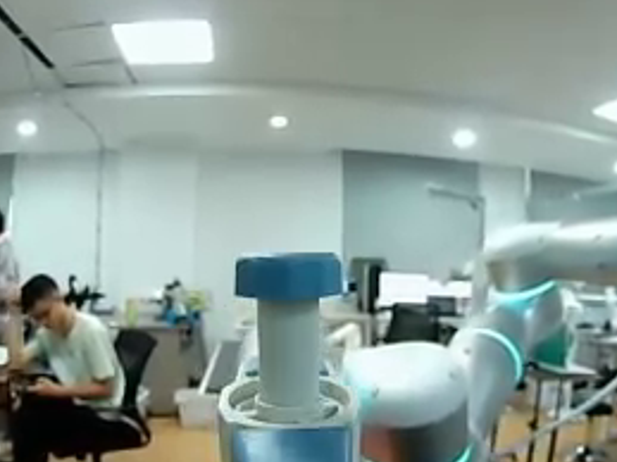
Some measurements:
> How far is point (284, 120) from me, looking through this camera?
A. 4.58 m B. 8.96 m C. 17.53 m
A
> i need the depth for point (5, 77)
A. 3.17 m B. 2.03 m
A
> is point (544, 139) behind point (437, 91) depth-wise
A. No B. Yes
B
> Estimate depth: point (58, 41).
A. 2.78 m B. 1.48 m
A
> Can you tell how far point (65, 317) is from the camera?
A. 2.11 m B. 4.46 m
A
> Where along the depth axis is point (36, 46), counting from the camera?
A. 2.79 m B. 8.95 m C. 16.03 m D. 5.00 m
A
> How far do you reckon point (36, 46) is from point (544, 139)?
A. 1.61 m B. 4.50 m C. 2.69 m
B
